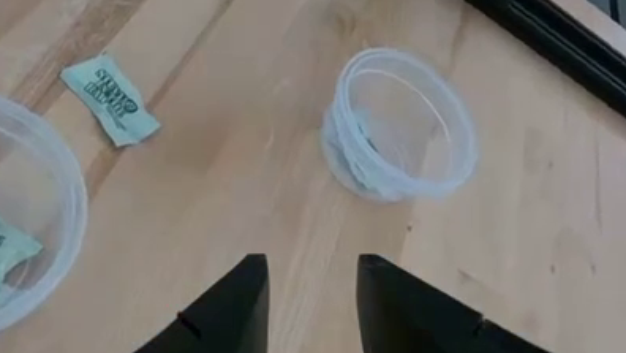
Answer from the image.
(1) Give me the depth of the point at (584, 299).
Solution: 42.5 cm
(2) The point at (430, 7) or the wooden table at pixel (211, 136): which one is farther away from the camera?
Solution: The point at (430, 7)
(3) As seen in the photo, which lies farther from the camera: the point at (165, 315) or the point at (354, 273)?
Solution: The point at (354, 273)
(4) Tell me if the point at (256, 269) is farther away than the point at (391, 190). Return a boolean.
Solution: False
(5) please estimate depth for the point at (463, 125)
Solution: 35.8 cm
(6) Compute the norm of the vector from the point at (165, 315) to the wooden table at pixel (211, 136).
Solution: 11.6 cm
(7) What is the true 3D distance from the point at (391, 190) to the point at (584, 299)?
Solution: 20.0 cm
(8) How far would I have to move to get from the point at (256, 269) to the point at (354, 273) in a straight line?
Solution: 23.8 cm
